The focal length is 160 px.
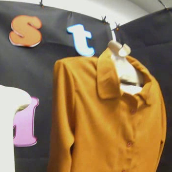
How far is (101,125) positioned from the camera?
0.407m

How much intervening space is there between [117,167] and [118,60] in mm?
354

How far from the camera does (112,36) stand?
4.677 ft

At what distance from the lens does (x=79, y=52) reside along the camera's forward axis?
1125mm

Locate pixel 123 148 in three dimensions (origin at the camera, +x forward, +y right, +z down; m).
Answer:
(0.432, 0.126, 0.188)

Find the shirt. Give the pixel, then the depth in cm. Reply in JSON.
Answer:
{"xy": [107, 137], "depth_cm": 41.0}

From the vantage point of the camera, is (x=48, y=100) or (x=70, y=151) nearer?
(x=70, y=151)

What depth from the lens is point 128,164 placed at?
1.432ft

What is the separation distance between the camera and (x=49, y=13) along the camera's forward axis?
3.518 ft

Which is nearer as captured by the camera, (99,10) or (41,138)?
(41,138)

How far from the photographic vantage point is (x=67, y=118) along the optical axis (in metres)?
0.373

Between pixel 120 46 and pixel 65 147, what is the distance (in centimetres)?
37.5

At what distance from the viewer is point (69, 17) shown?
1.169 metres

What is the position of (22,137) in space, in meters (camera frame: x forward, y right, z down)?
(0.771, -0.331, 0.322)

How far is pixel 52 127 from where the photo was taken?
0.398 m

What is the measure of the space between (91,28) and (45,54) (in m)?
0.558

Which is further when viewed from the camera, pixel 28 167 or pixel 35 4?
pixel 35 4

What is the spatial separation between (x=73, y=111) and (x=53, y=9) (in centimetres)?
104.5
